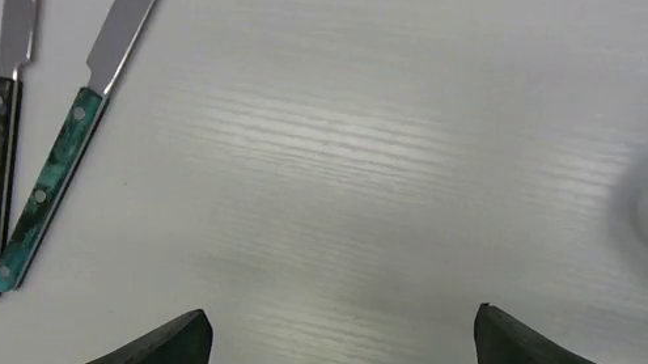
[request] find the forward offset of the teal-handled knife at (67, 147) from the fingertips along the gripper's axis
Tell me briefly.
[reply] Roughly 11.5 cm ahead of the tips.
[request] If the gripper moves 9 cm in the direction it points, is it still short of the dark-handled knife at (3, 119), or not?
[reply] yep
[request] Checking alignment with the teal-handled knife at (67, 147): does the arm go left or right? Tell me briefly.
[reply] Left for the teal-handled knife at (67, 147).
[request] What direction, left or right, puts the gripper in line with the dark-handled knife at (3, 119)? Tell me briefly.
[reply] left
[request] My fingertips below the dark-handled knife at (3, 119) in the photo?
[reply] Yep.
